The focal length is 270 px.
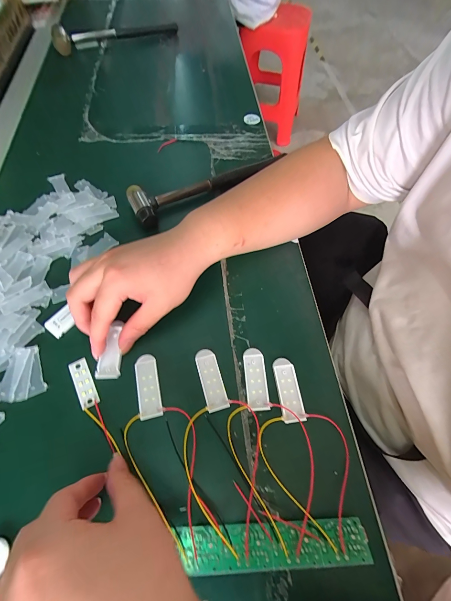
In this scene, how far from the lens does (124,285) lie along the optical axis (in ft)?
0.772

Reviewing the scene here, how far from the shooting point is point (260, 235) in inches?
11.50

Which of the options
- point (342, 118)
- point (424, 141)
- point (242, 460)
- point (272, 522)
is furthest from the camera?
point (342, 118)

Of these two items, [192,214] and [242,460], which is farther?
[192,214]

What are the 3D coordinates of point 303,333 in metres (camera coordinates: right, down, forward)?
(0.083, 0.035, 0.294)

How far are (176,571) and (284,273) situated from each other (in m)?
0.268

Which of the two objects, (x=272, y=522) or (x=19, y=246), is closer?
(x=272, y=522)

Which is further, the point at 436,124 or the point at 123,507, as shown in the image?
the point at 436,124

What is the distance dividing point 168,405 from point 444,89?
364mm

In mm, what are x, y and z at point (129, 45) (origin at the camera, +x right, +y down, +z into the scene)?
(-204, -541, 580)

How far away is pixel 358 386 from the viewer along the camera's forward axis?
13.17 inches

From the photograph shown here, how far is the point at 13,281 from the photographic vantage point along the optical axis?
0.966 feet

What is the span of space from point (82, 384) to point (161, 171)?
1.143 ft

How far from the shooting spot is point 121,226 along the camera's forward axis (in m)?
0.349

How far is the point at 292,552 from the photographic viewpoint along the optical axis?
0.196 metres

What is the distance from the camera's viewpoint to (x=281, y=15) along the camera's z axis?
1.275m

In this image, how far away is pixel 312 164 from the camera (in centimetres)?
31.6

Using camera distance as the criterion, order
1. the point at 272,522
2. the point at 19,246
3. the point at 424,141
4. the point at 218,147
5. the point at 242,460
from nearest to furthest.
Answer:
the point at 272,522 → the point at 242,460 → the point at 424,141 → the point at 19,246 → the point at 218,147

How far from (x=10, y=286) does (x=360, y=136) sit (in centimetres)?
41.2

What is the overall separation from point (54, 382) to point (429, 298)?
0.368 metres

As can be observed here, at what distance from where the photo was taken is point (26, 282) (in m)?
0.295

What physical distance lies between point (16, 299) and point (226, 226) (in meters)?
0.232

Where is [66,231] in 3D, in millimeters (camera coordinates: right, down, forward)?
(-188, -81, 324)
